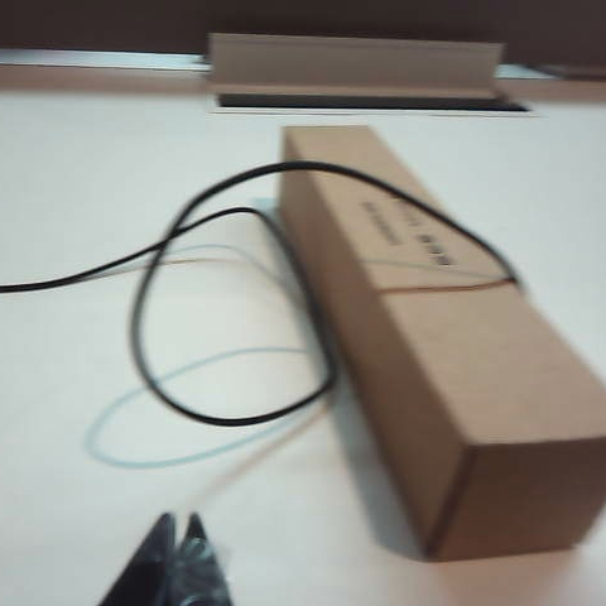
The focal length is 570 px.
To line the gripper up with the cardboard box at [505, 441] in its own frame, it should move 4 inches right and 2 inches down.
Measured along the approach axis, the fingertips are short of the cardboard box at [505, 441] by 3 inches.
